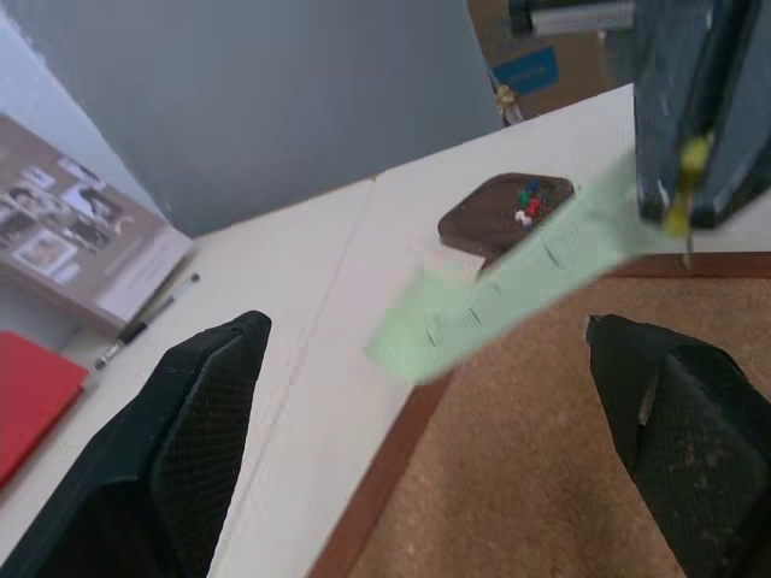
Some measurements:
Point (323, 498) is 0.0 in above the work surface.
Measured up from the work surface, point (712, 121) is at 6.1 in.
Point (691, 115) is 6.2 in above the work surface.
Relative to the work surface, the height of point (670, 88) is 6.3 in.
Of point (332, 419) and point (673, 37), point (332, 419) is lower.
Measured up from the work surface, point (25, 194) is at 6.7 in.
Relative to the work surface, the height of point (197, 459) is 5.9 in.
